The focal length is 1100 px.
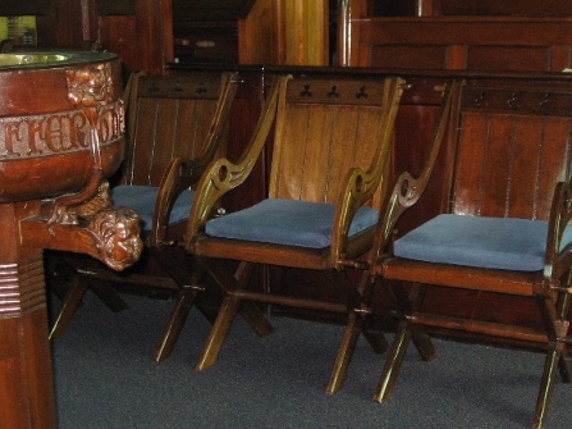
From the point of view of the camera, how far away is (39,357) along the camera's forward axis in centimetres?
216

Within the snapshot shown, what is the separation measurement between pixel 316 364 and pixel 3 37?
84.9 inches

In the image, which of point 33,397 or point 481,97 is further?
point 481,97

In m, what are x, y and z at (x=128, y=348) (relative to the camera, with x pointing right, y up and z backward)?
(-0.56, -0.48, -3.92)

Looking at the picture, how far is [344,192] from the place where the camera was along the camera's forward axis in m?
3.37

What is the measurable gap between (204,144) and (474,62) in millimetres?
1547

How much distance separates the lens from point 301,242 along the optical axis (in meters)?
3.44

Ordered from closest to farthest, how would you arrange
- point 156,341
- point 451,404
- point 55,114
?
point 55,114
point 451,404
point 156,341

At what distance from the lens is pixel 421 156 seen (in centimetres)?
392

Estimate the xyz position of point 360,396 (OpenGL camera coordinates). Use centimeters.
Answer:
(23, -57, -345)

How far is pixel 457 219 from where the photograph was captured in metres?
3.57

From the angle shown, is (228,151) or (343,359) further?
(228,151)

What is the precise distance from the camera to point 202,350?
3827 mm

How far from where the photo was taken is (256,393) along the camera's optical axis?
3.48 m

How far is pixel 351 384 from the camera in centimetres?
355

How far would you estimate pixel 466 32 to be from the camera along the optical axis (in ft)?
16.1

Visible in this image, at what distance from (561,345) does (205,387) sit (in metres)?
1.12

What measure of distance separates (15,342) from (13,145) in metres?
0.43

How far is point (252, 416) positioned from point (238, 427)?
84mm

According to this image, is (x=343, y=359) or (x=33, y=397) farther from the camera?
(x=343, y=359)

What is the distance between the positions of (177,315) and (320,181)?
690 millimetres

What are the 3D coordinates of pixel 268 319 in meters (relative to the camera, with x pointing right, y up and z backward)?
(-0.07, -0.40, -4.20)

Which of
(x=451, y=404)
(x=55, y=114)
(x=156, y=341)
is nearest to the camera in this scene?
(x=55, y=114)
